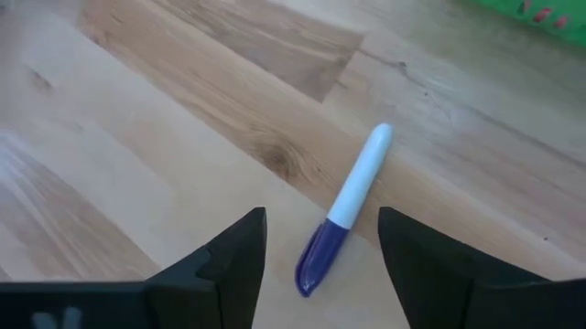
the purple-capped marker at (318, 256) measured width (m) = 0.012
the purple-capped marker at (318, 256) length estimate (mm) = 90
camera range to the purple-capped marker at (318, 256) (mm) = 142
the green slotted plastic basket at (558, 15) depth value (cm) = 11.2
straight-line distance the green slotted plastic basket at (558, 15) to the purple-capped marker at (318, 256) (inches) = 5.4
